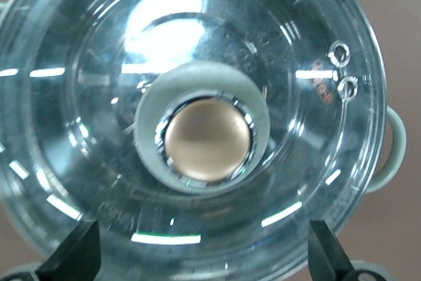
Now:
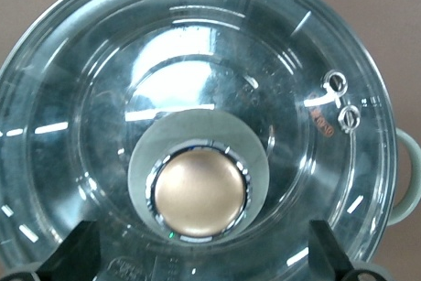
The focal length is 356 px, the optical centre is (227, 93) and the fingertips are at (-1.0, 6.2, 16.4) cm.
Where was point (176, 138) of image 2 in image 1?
[186, 88]
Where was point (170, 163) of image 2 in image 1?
[181, 111]
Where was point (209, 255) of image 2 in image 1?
[195, 208]
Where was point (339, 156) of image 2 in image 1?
[327, 126]
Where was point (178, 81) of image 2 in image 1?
[174, 38]
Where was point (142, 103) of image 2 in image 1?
[137, 57]
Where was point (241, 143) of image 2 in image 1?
[248, 98]
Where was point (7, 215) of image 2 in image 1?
out of view
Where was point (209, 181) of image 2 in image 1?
[218, 130]
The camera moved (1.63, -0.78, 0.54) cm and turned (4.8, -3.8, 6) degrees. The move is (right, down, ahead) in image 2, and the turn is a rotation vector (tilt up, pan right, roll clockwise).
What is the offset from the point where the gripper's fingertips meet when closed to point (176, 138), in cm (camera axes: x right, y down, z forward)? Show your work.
Match in image 1: (186, 88)
Lens distortion: small
Without the rotation = (186, 88) rotated by (-4.8, 3.8, -6) degrees = (211, 121)
Parallax in x = 211 − 176 = 35 px
Pixels from centre = 211 − 227 = -16 px
Depth = (focal length × move right − pixels from centre × move ahead) / parallax = (356 × 1.63 − (-16) × 0.54) / 35 = (580.28 − (-8.64)) / 35 = 588.92 / 35 = 16.8 cm
Right of the camera = (x − centre x) × depth / focal length = (176 − 227) × 16.8 / 356 = -2.4 cm
Down from the camera = (y − centre y) × depth / focal length = (138 − 93) × 16.8 / 356 = 2.1 cm
Offset = (right, down, depth) − fingertips = (-2.4, 2.1, 16.8) − (-1.0, 6.2, 16.4) = (-1.4, -4.1, 0.4) cm
Between the fingers? no
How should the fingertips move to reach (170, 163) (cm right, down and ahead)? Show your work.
Match in image 1: (181, 111)
Lens distortion: small
Without the rotation = (181, 111) rotated by (-4.8, 3.8, -6) degrees = (208, 144)
Parallax in x = 208 − 170 = 38 px
Pixels from centre = 208 − 227 = -19 px
Depth = (focal length × move right − pixels from centre × move ahead) / parallax = (356 × 1.63 − (-19) × 0.54) / 38 = (580.28 − (-10.26)) / 38 = 590.54 / 38 = 15.5 cm
Right of the camera = (x − centre x) × depth / focal length = (170 − 227) × 15.5 / 356 = -2.5 cm
Down from the camera = (y − centre y) × depth / focal length = (163 − 93) × 15.5 / 356 = 3.0 cm
Offset = (right, down, depth) − fingertips = (-2.5, 3.0, 15.5) − (-1.0, 6.2, 16.4) = (-1.5, -3.2, -0.9) cm
Between the fingers? no
